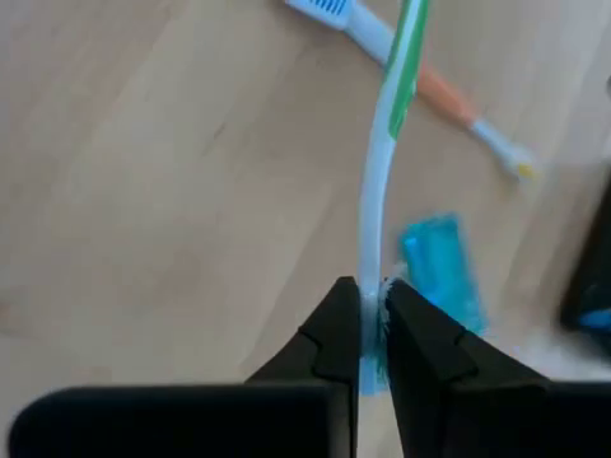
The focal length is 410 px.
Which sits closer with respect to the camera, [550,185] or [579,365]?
[550,185]

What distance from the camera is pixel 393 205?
0.21 meters

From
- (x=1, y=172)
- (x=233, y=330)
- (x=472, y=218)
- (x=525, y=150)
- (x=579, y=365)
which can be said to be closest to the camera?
(x=1, y=172)

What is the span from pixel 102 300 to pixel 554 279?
282 millimetres

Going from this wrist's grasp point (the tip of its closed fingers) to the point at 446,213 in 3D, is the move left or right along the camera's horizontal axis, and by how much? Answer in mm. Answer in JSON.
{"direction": "right", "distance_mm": 61}

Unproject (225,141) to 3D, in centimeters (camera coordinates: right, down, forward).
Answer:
(-3.1, -3.5, 16.7)

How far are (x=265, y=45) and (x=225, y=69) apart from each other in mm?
21

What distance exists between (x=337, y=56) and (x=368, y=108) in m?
0.03

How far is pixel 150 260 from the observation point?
0.513 feet

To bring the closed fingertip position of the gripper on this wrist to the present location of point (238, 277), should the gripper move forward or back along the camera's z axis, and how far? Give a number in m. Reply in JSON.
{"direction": "forward", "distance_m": 0.065}

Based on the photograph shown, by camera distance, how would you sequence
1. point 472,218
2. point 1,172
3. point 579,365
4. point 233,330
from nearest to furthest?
point 1,172, point 233,330, point 472,218, point 579,365

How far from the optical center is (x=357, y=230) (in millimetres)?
199

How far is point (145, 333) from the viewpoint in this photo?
0.16 metres

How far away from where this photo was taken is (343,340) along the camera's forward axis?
70 millimetres

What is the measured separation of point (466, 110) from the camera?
0.737 feet

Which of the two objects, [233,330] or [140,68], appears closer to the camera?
[140,68]

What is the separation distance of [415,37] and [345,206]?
11.2 centimetres

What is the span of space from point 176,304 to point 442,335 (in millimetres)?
117

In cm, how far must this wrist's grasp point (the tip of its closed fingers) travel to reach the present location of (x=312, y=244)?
8.2

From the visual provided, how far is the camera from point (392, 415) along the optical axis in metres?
0.22

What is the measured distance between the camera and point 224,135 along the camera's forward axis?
0.547ft

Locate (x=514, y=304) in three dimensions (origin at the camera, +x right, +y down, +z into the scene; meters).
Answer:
(0.138, 0.050, 0.262)

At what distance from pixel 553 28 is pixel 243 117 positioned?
0.23m

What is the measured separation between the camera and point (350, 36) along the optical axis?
0.628 ft

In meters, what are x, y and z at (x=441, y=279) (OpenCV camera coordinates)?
(0.070, 0.026, 0.207)

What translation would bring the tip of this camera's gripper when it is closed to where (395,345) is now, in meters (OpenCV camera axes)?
(0.001, 0.007, -0.023)

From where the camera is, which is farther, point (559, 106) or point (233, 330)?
point (559, 106)
